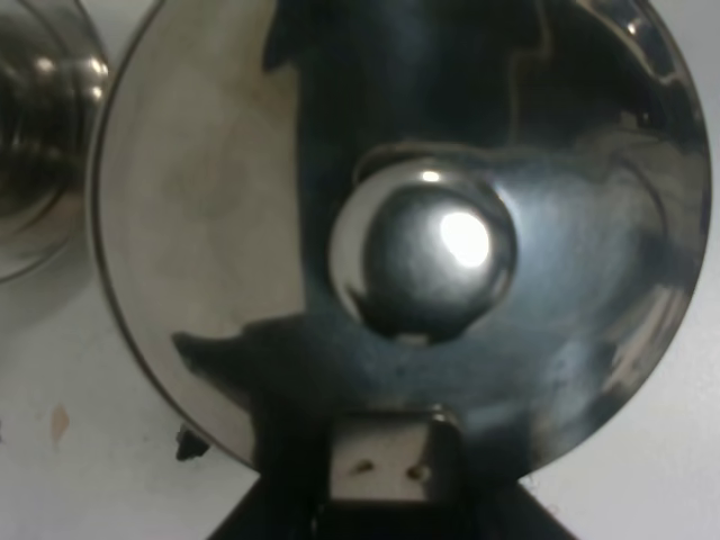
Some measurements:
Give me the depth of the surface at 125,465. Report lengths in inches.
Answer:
7.6 in
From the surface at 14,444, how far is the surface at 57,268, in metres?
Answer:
0.053 m
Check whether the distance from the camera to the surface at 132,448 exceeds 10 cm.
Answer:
yes
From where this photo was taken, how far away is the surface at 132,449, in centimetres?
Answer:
19.2 cm
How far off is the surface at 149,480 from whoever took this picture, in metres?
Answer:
0.192 m
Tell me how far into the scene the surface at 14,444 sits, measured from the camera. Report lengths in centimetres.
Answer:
19.6 cm
